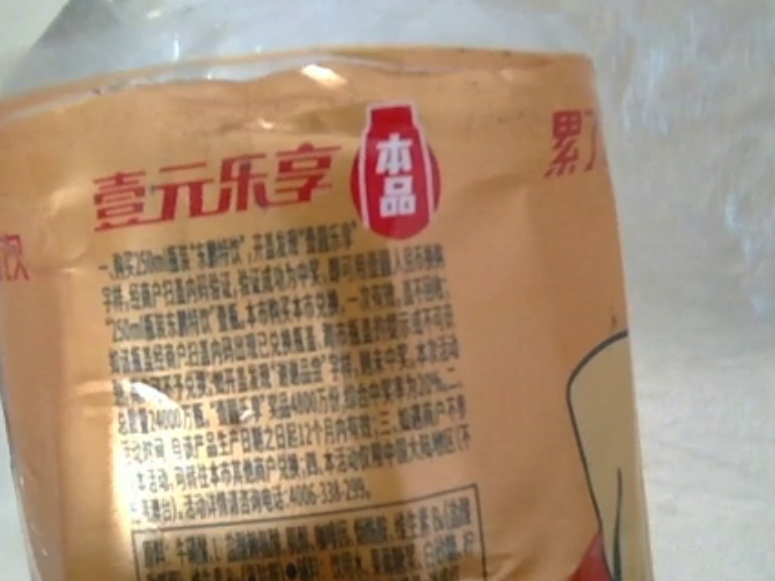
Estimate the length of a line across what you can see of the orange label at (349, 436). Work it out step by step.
Physical size ~ 5.8 cm
Edges: (15, 469), (634, 409)
Size in pixels = sqrt((634 - 15)**2 + (469 - 409)**2) = 622 px
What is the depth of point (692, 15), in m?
0.233
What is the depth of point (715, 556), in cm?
21.4
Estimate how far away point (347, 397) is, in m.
0.060
